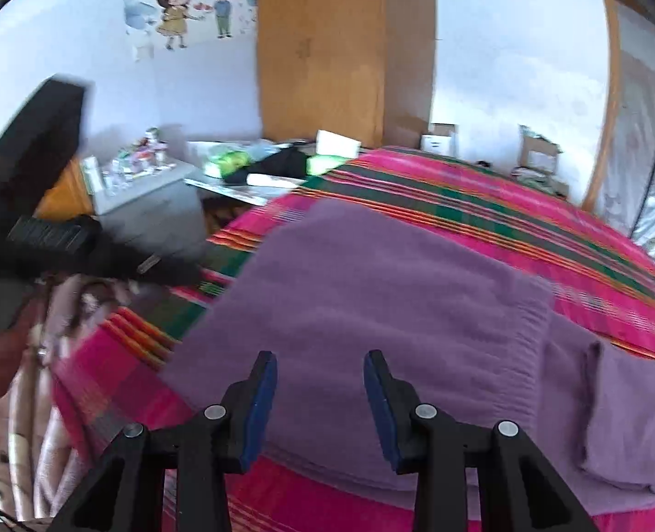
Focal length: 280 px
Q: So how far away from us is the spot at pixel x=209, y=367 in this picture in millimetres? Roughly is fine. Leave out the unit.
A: 145
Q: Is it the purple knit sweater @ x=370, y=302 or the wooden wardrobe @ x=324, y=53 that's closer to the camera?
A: purple knit sweater
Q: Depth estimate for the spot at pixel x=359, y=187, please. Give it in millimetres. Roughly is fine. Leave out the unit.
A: 396
